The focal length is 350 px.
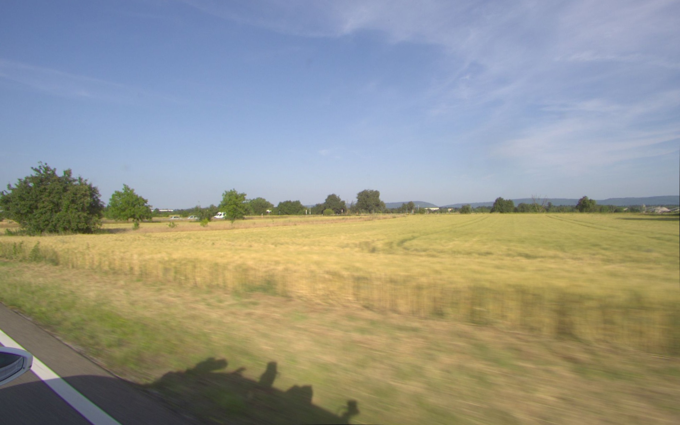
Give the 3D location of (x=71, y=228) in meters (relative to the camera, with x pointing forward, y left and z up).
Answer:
(27.05, 20.95, -0.69)

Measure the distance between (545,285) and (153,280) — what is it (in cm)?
900

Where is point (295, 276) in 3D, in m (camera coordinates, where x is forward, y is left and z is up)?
(7.23, 0.93, -1.14)

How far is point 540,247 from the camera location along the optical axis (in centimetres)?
1550

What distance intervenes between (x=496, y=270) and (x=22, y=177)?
33795 mm

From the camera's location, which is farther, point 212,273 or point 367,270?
point 212,273

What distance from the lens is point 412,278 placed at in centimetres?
611

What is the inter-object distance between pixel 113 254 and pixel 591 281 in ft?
42.3

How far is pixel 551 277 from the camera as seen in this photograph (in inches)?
266

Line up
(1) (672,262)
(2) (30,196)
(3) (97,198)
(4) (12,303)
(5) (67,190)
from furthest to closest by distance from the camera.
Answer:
1. (3) (97,198)
2. (5) (67,190)
3. (2) (30,196)
4. (1) (672,262)
5. (4) (12,303)

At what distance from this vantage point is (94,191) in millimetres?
30422

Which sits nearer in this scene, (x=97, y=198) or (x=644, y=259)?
(x=644, y=259)

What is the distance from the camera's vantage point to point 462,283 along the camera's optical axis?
6.19 metres

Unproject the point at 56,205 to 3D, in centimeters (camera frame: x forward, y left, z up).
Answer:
(2720, 2219, 98)

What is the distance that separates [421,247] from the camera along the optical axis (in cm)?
1635

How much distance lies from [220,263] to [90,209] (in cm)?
2834

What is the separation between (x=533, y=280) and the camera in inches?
229

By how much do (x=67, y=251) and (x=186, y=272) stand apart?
6929 millimetres

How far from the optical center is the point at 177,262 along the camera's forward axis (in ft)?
29.7

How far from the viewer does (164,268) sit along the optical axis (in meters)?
9.43

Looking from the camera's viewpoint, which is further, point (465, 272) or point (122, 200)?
point (122, 200)

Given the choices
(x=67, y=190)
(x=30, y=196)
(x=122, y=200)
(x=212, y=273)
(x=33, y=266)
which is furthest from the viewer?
(x=122, y=200)

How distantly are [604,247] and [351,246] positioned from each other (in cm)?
1142
